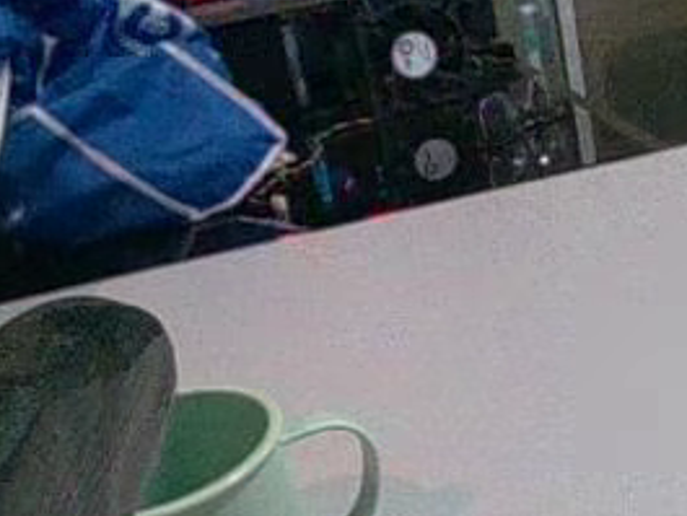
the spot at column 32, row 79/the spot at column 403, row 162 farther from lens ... The spot at column 403, row 162.
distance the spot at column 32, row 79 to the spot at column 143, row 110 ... 9.0 cm.
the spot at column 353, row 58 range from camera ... 106.0 cm.
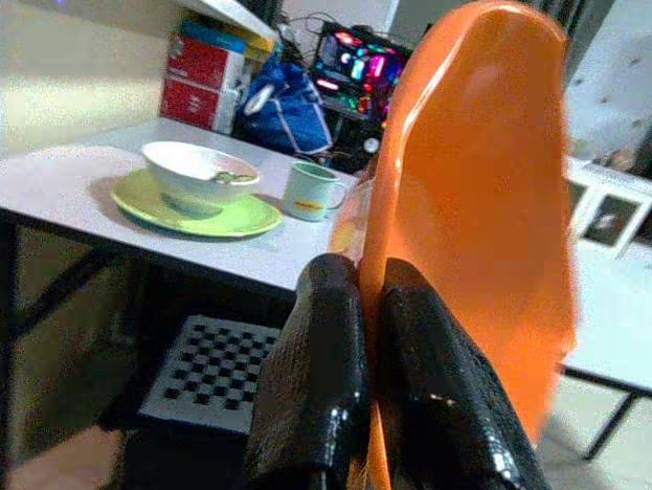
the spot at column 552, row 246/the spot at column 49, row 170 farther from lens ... The spot at column 49, row 170.
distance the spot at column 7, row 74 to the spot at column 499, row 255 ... 68.7 cm.
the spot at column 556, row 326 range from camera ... 20.0 cm.
